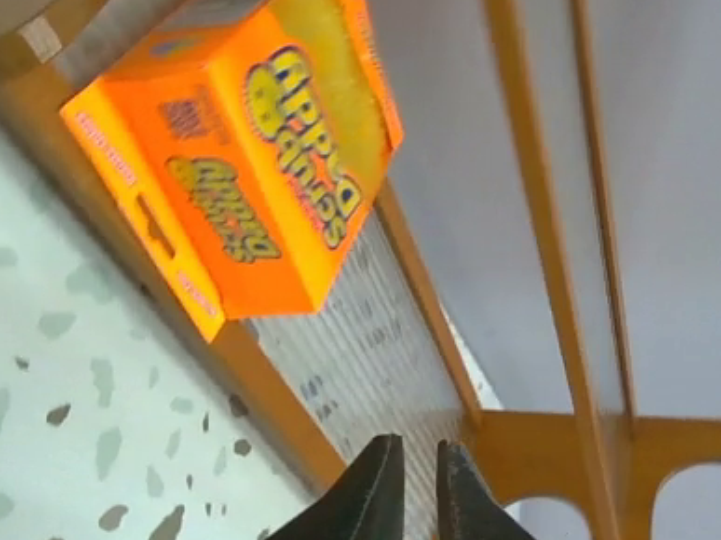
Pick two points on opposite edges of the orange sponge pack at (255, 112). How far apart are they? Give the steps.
True size ~ 9.9 cm
Edge pixels: (203, 29), (346, 256)
Apparent size = sqrt((346 - 203)**2 + (256 - 29)**2) = 268 px
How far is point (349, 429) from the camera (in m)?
0.449
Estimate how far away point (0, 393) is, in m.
0.226
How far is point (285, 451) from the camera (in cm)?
38.2
